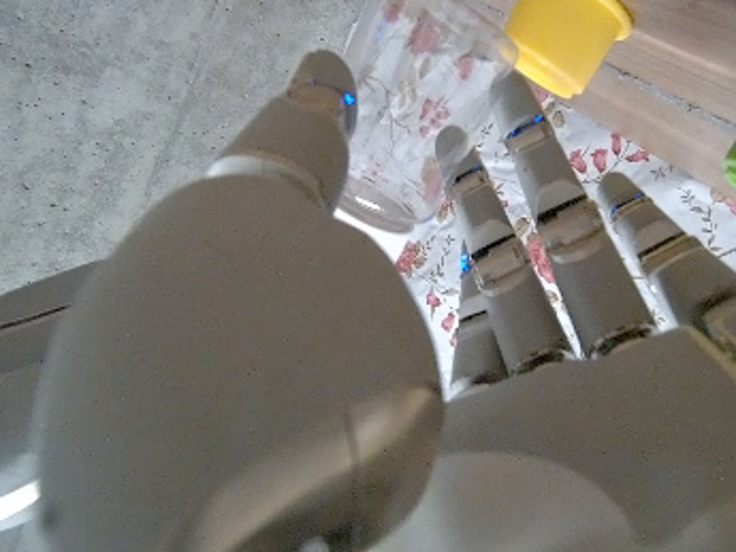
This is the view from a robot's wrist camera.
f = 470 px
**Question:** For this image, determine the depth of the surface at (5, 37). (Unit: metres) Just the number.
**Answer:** 0.630

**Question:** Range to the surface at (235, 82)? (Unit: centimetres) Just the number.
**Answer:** 79.5

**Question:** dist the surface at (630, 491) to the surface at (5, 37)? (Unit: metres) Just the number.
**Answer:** 0.779

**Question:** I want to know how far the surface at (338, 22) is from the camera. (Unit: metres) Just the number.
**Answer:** 0.826

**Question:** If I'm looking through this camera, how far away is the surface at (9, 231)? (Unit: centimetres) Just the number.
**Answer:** 75.5

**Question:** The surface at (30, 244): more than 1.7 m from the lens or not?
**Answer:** No

